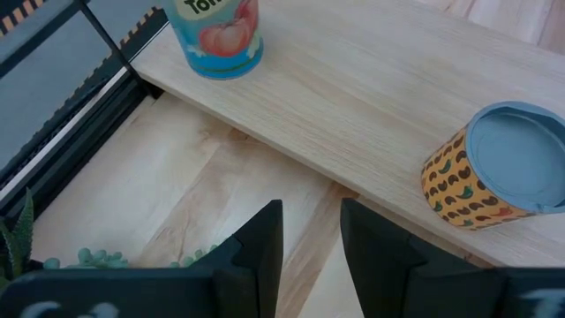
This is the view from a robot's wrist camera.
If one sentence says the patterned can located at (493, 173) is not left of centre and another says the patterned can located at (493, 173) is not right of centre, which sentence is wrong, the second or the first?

the second

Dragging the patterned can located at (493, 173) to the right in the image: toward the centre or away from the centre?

away from the centre

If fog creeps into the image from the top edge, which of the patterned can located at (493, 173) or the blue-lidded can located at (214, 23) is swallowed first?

the blue-lidded can

